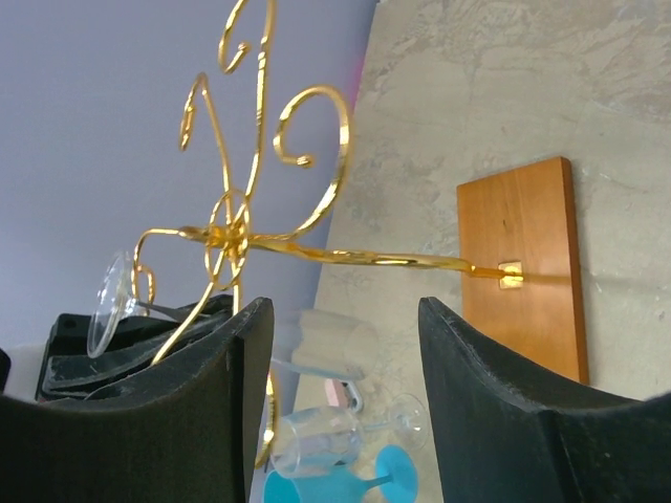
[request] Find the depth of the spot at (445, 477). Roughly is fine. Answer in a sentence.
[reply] Seen from the camera, the spot at (445, 477) lies at a depth of 11 cm.
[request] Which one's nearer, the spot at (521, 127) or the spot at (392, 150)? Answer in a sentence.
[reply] Comparing the spot at (521, 127) and the spot at (392, 150), the smaller distance from the camera belongs to the spot at (521, 127).
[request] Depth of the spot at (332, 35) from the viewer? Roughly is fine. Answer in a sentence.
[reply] In this image, the depth of the spot at (332, 35) is roughly 70 cm.
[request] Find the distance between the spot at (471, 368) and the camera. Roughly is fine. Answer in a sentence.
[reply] The z-distance from the camera to the spot at (471, 368) is 9 cm.
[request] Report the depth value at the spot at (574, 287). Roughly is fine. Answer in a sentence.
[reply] The distance from the camera to the spot at (574, 287) comes out to 40 cm.
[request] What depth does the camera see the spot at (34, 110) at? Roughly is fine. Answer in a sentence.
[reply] The spot at (34, 110) sits 52 cm from the camera.
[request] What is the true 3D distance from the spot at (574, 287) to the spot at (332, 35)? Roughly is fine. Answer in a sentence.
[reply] The spot at (332, 35) lies at a distance from the spot at (574, 287) of about 52 cm.
